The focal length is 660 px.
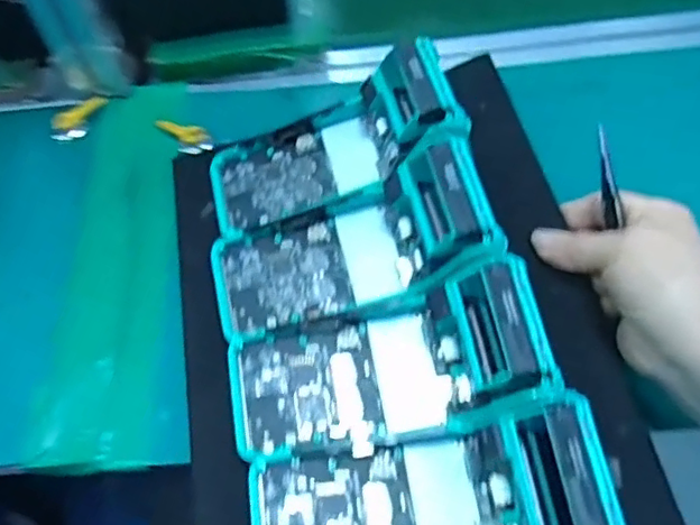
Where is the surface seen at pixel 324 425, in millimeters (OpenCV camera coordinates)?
(-14, 91, 368)

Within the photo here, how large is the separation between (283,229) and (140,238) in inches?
4.50

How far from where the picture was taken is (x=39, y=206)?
49.2cm

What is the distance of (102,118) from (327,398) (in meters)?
0.316

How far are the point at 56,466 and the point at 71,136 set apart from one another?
275 millimetres

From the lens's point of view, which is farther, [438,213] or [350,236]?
[350,236]

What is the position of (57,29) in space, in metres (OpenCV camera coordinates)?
(-0.216, -0.172, 0.486)

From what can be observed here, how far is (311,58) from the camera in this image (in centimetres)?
56.8

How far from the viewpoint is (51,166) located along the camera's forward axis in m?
0.518

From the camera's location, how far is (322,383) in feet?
1.245

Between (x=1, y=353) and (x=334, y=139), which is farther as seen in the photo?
(x=334, y=139)

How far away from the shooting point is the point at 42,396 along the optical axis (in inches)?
15.91

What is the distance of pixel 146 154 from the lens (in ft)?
1.712

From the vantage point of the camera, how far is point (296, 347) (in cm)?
38.9

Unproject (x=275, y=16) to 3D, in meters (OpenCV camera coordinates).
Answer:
(-0.064, -0.209, 0.565)

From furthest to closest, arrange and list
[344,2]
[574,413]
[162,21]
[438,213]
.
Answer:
[344,2] > [162,21] > [438,213] > [574,413]

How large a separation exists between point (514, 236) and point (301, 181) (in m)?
0.148

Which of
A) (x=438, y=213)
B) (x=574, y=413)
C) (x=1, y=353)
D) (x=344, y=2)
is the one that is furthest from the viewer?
(x=344, y=2)

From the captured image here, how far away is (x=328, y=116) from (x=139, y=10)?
18.2 centimetres

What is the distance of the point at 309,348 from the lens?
0.388 metres

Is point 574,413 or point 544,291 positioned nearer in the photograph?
point 574,413

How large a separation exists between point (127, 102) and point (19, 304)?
0.636 feet

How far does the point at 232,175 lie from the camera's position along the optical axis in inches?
18.55
